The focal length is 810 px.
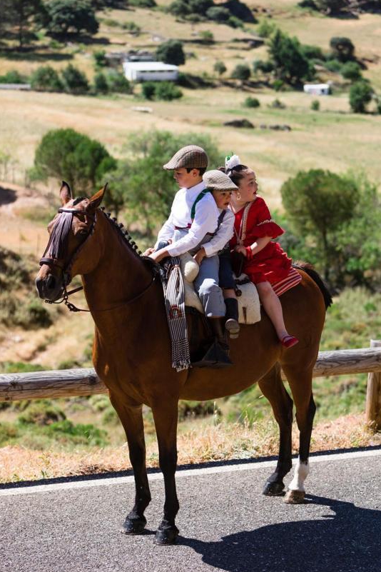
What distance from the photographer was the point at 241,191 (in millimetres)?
6590

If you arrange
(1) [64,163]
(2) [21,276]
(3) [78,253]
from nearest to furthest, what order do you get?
(3) [78,253] → (2) [21,276] → (1) [64,163]

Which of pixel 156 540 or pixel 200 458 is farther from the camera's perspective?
pixel 200 458

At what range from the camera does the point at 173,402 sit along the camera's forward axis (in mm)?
6145

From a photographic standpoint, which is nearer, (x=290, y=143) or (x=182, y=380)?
(x=182, y=380)

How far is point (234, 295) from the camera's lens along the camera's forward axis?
6.32m

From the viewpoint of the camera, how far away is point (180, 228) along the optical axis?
636 cm

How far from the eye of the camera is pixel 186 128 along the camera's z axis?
74.4m

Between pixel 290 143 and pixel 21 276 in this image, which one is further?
pixel 290 143

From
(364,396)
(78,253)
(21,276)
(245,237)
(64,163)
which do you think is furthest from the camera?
(64,163)

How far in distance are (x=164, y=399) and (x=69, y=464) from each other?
203 centimetres

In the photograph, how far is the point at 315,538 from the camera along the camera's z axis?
6205 mm

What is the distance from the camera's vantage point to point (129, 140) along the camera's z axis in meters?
56.7

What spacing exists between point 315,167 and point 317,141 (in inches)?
531

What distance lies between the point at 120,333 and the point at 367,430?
12.5ft

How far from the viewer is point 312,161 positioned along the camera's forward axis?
6763 centimetres

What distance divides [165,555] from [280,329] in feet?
6.65

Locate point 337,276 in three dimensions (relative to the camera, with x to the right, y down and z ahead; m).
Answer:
(7.96, -0.54, 43.89)

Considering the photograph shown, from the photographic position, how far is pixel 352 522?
6.51 meters

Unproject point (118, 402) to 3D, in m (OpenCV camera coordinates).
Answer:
(-0.56, 0.91, 6.40)

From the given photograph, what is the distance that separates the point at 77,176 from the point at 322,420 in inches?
1711

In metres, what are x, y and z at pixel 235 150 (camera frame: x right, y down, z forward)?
(3.88, -11.60, 69.71)

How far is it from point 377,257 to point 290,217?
579 centimetres
